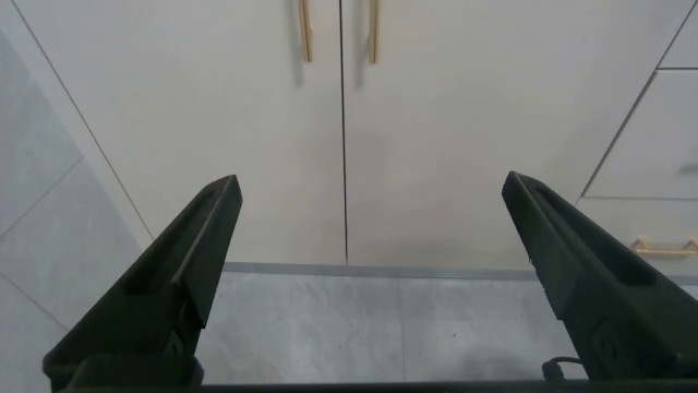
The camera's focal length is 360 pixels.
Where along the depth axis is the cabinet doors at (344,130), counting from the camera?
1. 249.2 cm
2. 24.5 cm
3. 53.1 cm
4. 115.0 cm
3.
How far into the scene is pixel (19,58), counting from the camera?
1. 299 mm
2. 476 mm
2.
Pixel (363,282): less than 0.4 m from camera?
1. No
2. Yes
1.
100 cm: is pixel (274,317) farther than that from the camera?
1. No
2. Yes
1.
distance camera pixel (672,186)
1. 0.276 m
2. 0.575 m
2.
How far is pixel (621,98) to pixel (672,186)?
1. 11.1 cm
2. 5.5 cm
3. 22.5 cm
3.
